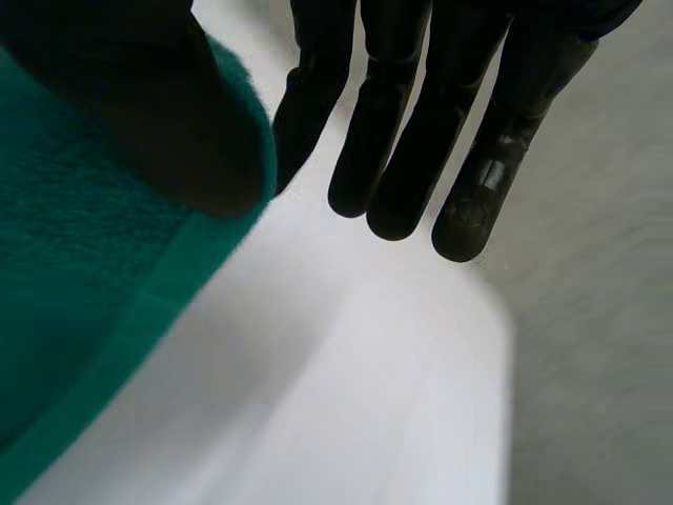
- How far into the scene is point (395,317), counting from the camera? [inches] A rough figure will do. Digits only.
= 17
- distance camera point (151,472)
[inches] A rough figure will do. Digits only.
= 8
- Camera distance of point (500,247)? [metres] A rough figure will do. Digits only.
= 0.61
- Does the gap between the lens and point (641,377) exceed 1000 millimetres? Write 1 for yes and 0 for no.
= 0
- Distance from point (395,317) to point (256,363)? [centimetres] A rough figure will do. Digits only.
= 19
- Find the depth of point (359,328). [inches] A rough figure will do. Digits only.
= 15
